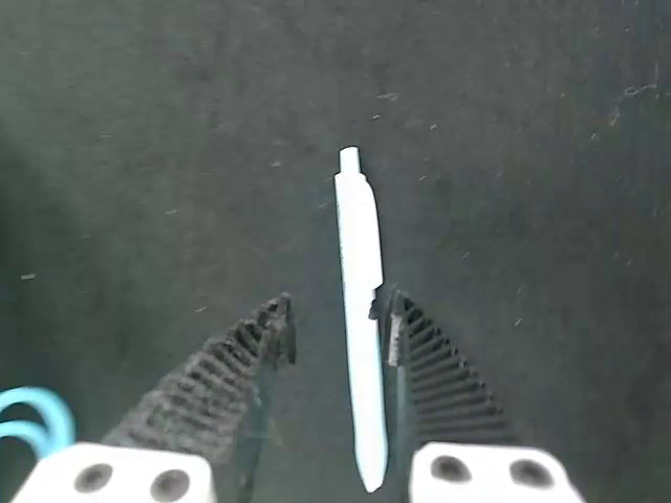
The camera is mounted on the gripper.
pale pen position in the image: (358, 242)
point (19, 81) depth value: 20.1 centimeters
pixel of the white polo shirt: not in this picture
